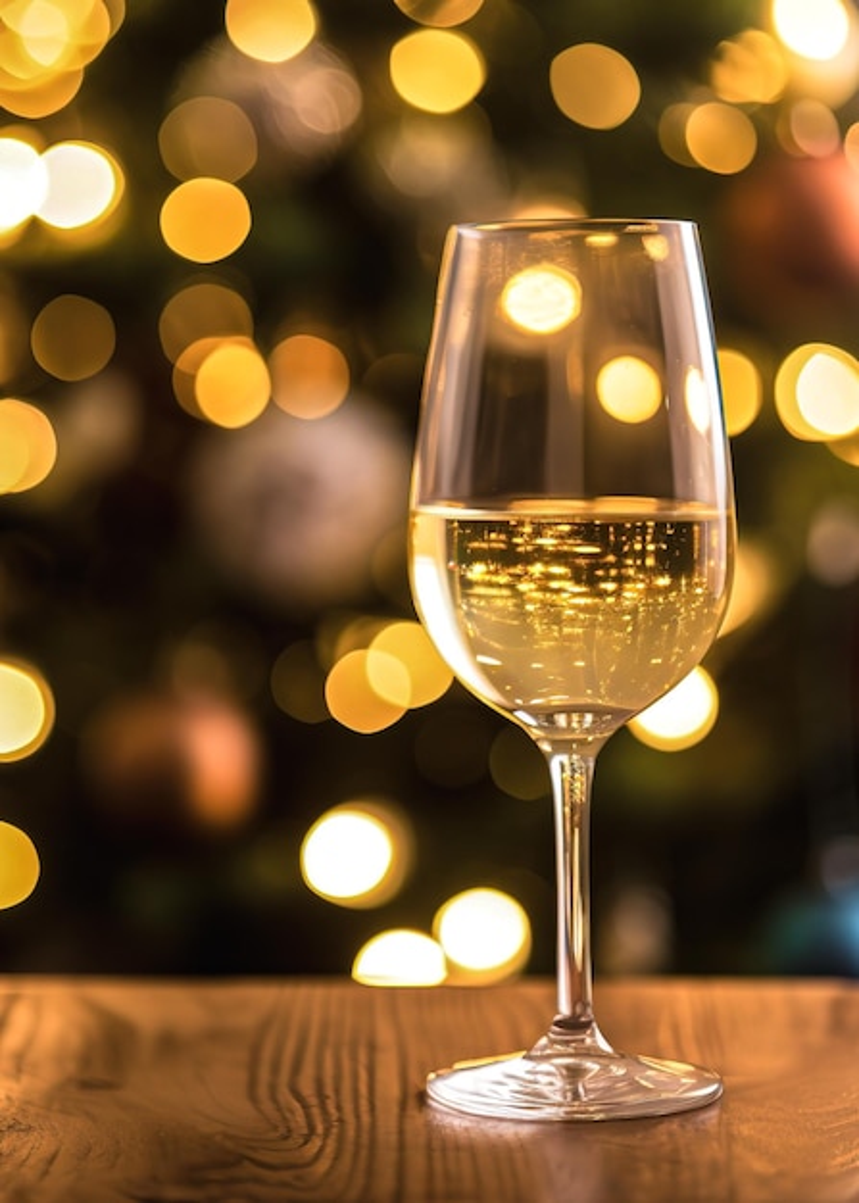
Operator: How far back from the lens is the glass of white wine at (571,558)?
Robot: It's about 731 millimetres away.
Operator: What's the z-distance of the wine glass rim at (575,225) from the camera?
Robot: 733 millimetres or so.
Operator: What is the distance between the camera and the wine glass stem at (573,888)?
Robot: Around 744 millimetres.
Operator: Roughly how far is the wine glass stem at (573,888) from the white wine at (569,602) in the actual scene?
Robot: 68 millimetres
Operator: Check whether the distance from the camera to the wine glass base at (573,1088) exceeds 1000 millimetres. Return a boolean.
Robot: false
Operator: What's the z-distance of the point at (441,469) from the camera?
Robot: I'd estimate 742 millimetres.
